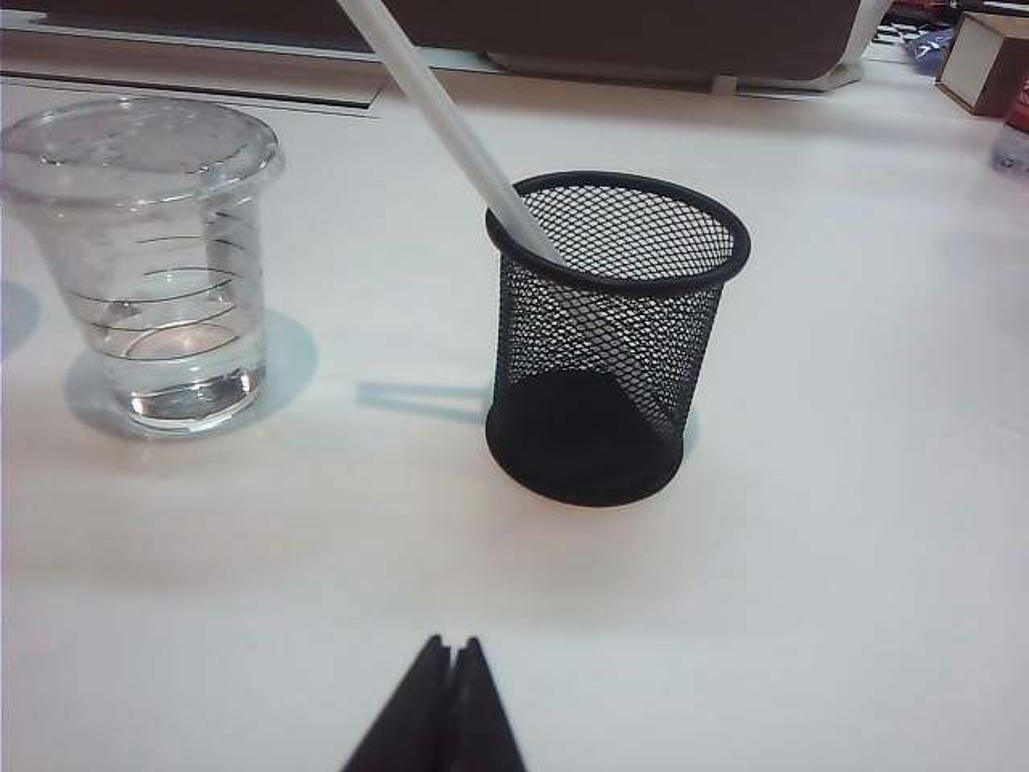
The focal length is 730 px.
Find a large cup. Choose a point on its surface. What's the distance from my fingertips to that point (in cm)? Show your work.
Where the fingertips would meet: pixel (455, 668), depth ≈ 9.6 cm
Large cup: pixel (134, 192), depth ≈ 22.8 cm
Ahead = object depth - fingertip depth = 22.8 - 9.6 = 13.2 cm
Right of the fingertips ≈ -11.2 cm
Down from the fingertips ≈ -9.6 cm
Total distance = √(ahead² + right² + down²) = √(13.2² + (-11.2)² + (-9.6)²) = 19.8 cm
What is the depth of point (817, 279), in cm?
43.9
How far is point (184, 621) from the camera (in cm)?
22.9
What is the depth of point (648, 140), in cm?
60.6
